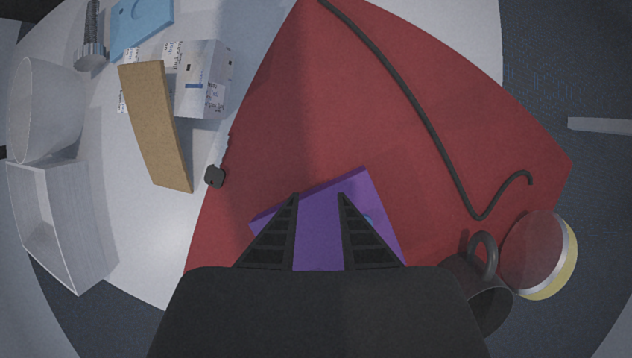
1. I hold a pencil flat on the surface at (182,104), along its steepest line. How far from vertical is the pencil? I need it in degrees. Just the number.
90
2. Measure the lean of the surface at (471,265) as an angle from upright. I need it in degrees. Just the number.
1
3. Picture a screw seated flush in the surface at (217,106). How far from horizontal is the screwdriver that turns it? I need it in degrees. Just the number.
0
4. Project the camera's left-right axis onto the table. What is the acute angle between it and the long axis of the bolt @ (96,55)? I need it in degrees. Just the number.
77
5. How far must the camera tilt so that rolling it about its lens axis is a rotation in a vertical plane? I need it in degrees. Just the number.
77
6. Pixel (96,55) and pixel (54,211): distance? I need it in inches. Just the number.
7.9
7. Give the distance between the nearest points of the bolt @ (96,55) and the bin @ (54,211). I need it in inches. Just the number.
4.8
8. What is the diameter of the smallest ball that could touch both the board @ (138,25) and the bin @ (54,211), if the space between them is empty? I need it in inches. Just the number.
5.5
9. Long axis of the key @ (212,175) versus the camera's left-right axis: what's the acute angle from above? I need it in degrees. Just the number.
65
